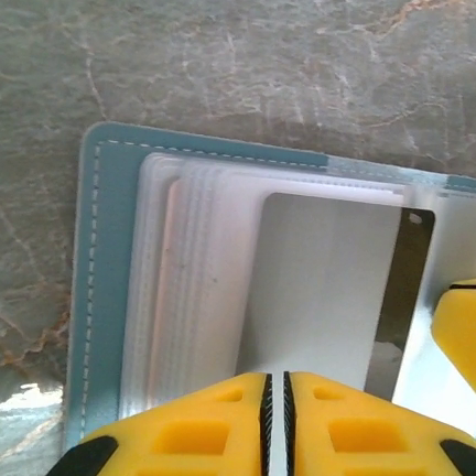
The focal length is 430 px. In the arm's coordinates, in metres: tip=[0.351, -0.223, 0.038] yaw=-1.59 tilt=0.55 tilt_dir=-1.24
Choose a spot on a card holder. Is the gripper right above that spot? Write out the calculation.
Card holder: pixel (103, 299)
Spot straight below the gripper: (237, 349)
Gap right in the picture ≈ -0.030 m
Gap up in the picture ≈ 0.019 m
Picture right, in the arm's axes = (cos(yaw), sin(yaw)) = (cos(-1.59), sin(-1.59)) = (-0.019, -1.000)
Picture up, in the arm's axes = (-sin(yaw), cos(yaw)) = (1.000, -0.019)
Move = gap right × picture right + gap up × picture up = -0.030 × (-0.019, -1.000) + 0.019 × (1.000, -0.019) = (0.020, 0.030) m
Target = tip + move = (0.351, -0.223) + (0.020, 0.030) = (0.371, -0.193) m
Length of the move = √(0.020² + 0.030²) = 0.036 m
Lined up (within 0.02 m)? 0.036 ≥ 0.02, so no
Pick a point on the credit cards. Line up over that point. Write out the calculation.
Credit cards: pixel (316, 287)
Spot straight below the gripper: (237, 349)
Gap right in the picture ≈ 0.024 m
Gap up in the picture ≈ 0.011 m
Picture right, in the arm's axes = (cos(yaw), sin(yaw)) = (cos(-1.59), sin(-1.59)) = (-0.019, -1.000)
Picture up, in the arm's axes = (-sin(yaw), cos(yaw)) = (1.000, -0.019)
Move = gap right × picture right + gap up × picture up = 0.024 × (-0.019, -1.000) + 0.011 × (1.000, -0.019) = (0.011, -0.024) m
Target = tip + move = (0.351, -0.223) + (0.011, -0.024) = (0.362, -0.247) m
Length of the move = √(0.011² + (-0.024)²) = 0.026 m
Already lined up (within 0.02 m)? 0.026 ≥ 0.02, so no
